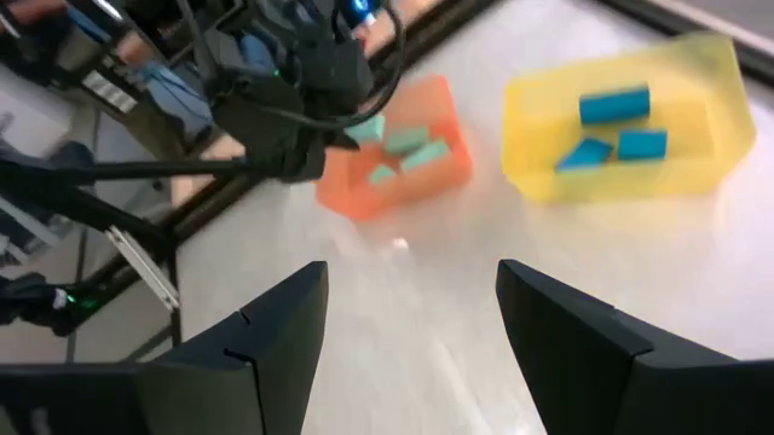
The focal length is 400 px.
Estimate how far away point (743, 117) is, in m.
0.297
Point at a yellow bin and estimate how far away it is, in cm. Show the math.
Pixel: (686, 68)
Edges: (606, 59), (641, 196)
Span in pixels = sqrt((641 - 606)^2 + (196 - 59)^2) = 141 px
True span ≈ 13.6 cm
Distance = focal length * true span / span in pixels = 400 * 13.6 / 141 = 38.6 cm
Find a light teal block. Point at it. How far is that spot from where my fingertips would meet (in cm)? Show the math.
Where the fingertips would meet: pixel (423, 282), depth ≈ 10.9 cm
Light teal block: pixel (437, 150), depth ≈ 46.2 cm
Ahead = object depth - fingertip depth = 46.2 - 10.9 = 35.3 cm
Right of the fingertips ≈ 5.1 cm
Down from the fingertips ≈ -9.5 cm
Distance = sqrt(ahead^2 + right^2 + down^2) = sqrt(35.3^2 + 5.1^2 + (-9.5)^2) = 36.9 cm
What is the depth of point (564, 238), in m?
0.382
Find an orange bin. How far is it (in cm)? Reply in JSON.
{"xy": [420, 106], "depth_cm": 50.1}
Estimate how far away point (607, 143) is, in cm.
40.1
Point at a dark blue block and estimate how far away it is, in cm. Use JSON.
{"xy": [619, 106], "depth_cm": 38.5}
